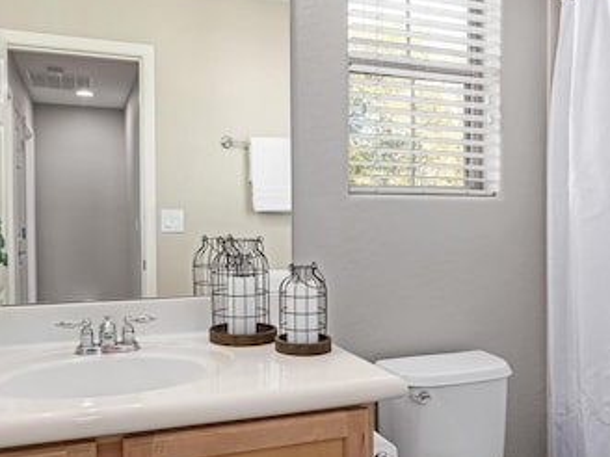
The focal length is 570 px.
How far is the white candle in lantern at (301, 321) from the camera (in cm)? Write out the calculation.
Endpoints: (301, 297), (301, 343)
Actual size ≈ 11.6 cm
Apparent size = 343 − 297 = 46 px
Distance from the camera = focal length × actual size / apparent size = 570 × 11.6 / 46 = 143.7 cm
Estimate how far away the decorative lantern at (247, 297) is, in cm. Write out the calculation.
Endpoints: (243, 238), (243, 345)
Actual size ≈ 29.4 cm
Apparent size = 345 − 238 = 107 px
Distance from the camera = focal length × actual size / apparent size = 570 × 29.4 / 107 = 156.6 cm
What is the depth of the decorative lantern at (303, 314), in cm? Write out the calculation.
Endpoints: (299, 264), (304, 355)
Actual size ≈ 23.2 cm
Apparent size = √((304 − 299)² + (355 − 264)²) = 91 px
Distance from the camera = focal length × actual size / apparent size = 570 × 23.2 / 91 = 145.3 cm
